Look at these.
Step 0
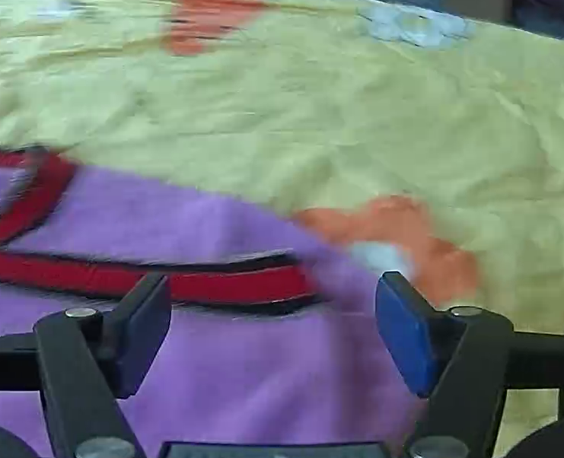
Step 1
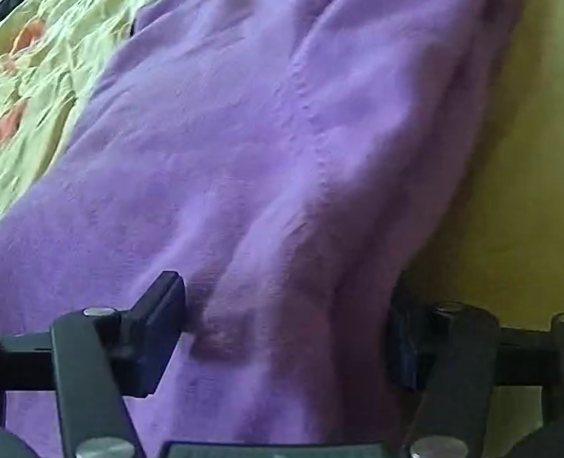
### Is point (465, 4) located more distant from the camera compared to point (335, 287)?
yep

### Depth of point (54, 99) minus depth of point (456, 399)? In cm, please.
38.4 centimeters

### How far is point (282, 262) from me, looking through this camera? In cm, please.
11.9 centimeters

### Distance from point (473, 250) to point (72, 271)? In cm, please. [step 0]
18.1 centimeters

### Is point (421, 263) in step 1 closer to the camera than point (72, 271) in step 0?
yep

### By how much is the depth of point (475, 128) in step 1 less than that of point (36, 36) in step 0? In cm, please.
30.9 centimeters

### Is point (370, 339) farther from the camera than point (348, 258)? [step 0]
nope

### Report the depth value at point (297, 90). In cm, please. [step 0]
38.3 centimeters

